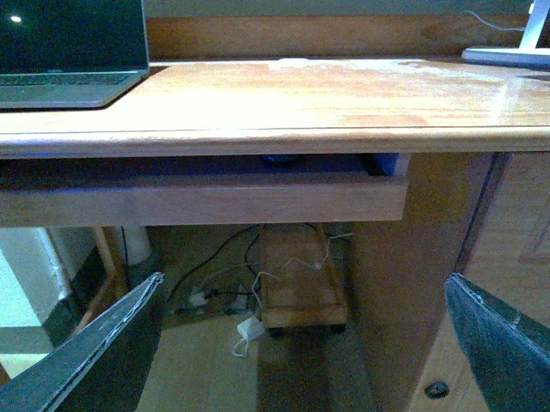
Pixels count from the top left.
Operator: Compare the pull-out tray near x=207, y=199 with the spot at x=311, y=298: which one is closer to the camera?
Robot: pull-out tray near x=207, y=199
Operator: which is nearer, the spot at x=82, y=216 or the spot at x=132, y=371
Robot: spot at x=132, y=371
Operator: Where along the depth axis is the spot at x=282, y=338, counting from the camera (cm)? Just the number.
Robot: 103.5
Operator: I'm wondering how far the spot at x=82, y=216 is from the spot at x=282, y=338. Report lengths in cm. Just the number.
Robot: 80.6
Operator: Give the depth of the spot at x=140, y=115 relative to the camera. Report lengths in cm. Just the number.
Robot: 39.2
Operator: Tell me the distance from the viewpoint to the spot at x=100, y=105. Report lengths in cm. Just the number.
Robot: 42.2
